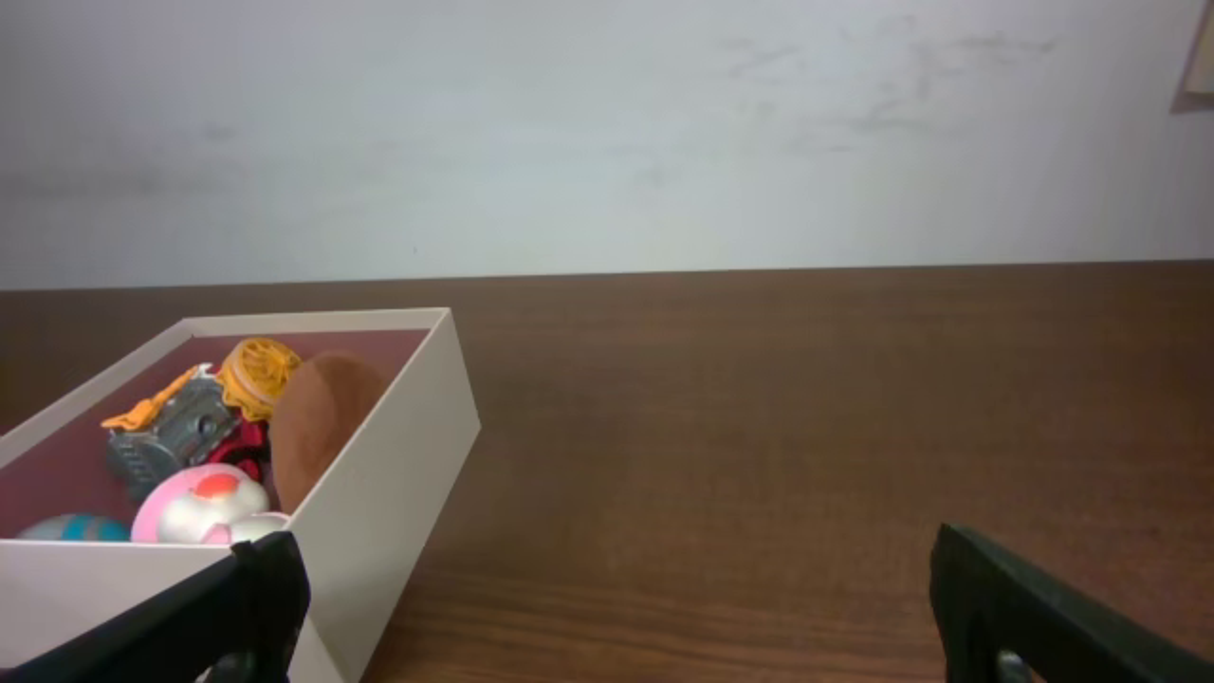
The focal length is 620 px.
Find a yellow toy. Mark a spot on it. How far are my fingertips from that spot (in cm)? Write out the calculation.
Where the fingertips would meet: pixel (600, 565), depth: about 9.5 cm
Yellow toy: pixel (258, 367), depth: about 37.4 cm
Ahead = object depth - fingertip depth = 37.4 - 9.5 = 27.9 cm
Right of the fingertips: about -20.9 cm
Down from the fingertips: about -1.8 cm
Distance = sqrt(ahead^2 + right^2 + down^2) = sqrt(27.9^2 + (-20.9)^2 + (-1.8)^2) = 34.9 cm
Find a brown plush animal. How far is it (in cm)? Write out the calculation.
Position in the image: (334, 386)
Edge pixels: (274, 468), (357, 357)
Apparent size = sqrt((357 - 274)^2 + (468 - 357)^2) = 139 px
Physical size: about 7.1 cm
Depth = focal length * physical size / apparent size = 620 * 7.1 / 139 = 31.7 cm
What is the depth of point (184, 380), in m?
0.36
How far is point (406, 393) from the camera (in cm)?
32.2
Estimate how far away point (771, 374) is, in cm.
44.7
